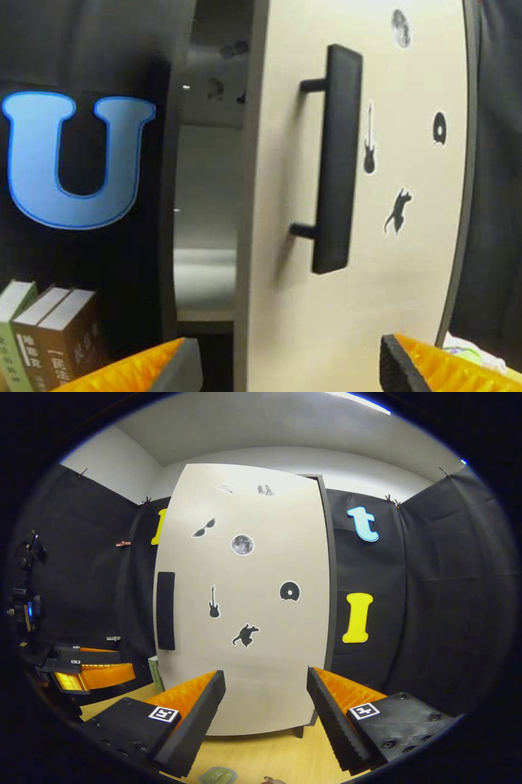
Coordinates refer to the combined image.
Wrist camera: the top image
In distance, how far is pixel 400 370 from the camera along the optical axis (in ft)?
0.379

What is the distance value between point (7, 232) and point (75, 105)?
0.340 metres

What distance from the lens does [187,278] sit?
1.674 feet

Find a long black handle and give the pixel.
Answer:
(336,158)

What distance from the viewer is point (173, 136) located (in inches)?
14.35

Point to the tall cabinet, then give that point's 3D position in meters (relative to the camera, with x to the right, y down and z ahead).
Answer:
[213, 87], at (-0.089, -0.227, 0.674)

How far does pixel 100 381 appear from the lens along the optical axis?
10.4cm

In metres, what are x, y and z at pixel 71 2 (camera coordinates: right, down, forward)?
(-0.432, -0.469, 0.663)

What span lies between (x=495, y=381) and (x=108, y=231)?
31.41 inches

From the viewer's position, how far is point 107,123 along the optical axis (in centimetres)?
74.7

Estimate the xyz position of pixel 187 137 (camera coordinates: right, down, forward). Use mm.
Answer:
(-132, -117, 662)

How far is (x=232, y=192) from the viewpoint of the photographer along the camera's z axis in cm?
69.8

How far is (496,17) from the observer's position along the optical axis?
108.6cm

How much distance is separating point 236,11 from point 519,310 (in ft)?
4.141

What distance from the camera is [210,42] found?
0.664m

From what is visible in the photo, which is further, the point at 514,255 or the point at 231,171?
the point at 514,255

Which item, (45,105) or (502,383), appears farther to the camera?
(45,105)

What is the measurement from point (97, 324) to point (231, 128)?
46.8 cm

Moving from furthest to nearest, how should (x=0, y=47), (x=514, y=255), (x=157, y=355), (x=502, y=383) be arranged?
1. (x=514, y=255)
2. (x=0, y=47)
3. (x=157, y=355)
4. (x=502, y=383)
